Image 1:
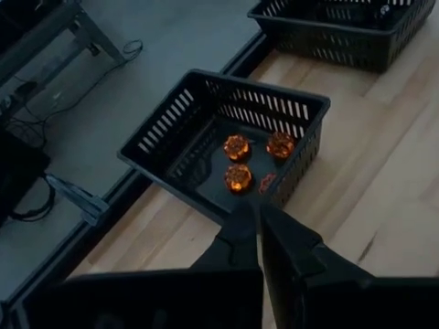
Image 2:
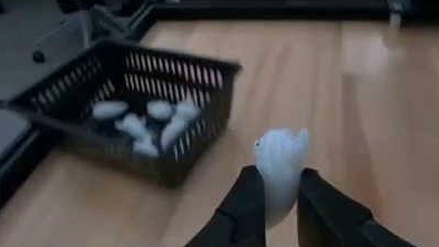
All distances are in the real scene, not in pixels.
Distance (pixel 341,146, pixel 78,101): 0.238 m
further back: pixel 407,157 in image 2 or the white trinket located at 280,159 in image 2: Pixel 407,157 in image 2
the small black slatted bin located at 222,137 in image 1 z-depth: 0.296 m
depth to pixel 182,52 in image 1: 2.127 m
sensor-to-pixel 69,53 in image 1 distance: 2.563 m
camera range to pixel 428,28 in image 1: 0.257 m
